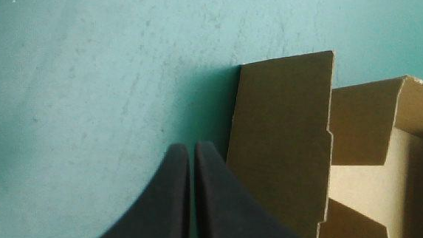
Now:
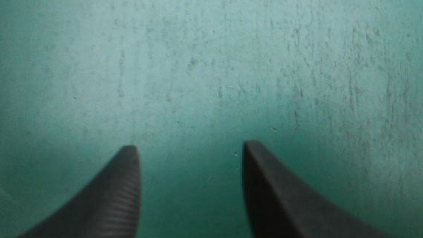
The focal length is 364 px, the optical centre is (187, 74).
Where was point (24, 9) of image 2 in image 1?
[71, 11]
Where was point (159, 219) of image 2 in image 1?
hidden
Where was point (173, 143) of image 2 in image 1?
[154, 171]
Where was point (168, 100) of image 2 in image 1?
[162, 130]
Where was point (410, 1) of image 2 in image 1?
hidden
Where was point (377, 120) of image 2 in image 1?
hidden
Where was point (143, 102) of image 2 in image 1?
[141, 125]
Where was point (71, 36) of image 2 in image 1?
[101, 47]
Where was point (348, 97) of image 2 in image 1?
hidden
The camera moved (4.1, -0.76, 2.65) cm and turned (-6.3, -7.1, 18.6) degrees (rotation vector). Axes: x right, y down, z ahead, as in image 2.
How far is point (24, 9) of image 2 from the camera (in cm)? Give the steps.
In image 1: (71, 11)
Lens distortion: small
With the camera's turn undone = (71, 11) rotated by (6.3, 7.1, -18.6) degrees = (97, 5)
Shift in x = 97 − 24 = 73 px
Pixels from centre = 97 − 187 = -90 px
Depth = (focal length × move right − pixels from centre × move ahead) / shift = (364 × 4.1 − (-90) × 2.65) / 73 = (1492.4 − (-238.5)) / 73 = 1730.9 / 73 = 23.7 cm
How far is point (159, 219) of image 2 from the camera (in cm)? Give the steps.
In image 1: hidden, so can't triangulate
Estimated depth ≈ 25.7 cm
